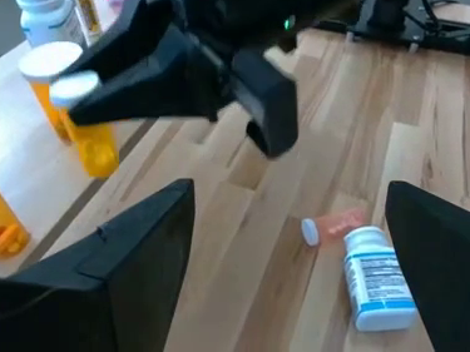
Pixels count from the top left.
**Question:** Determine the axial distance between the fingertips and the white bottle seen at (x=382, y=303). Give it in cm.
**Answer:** 16.6

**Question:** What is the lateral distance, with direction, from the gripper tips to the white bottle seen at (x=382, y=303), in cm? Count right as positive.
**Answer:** 8.8

